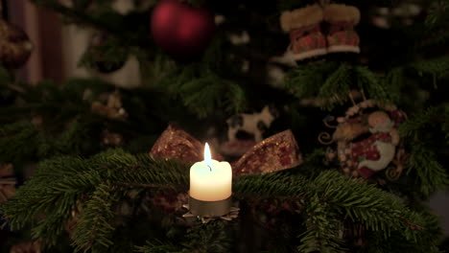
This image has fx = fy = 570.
The overall length of the ribbon bow works out to 15cm.
The width across the santa figure ornament at [367, 140] works out to 8cm.
At its longest, the metal candle holder measures roughly 5cm.
The width across the white candle works out to 4cm.
The range from the camera to the white candle is 49cm.
From the camera's viewpoint, the closer of the santa figure ornament at [367, 140] and the metal candle holder is the metal candle holder.
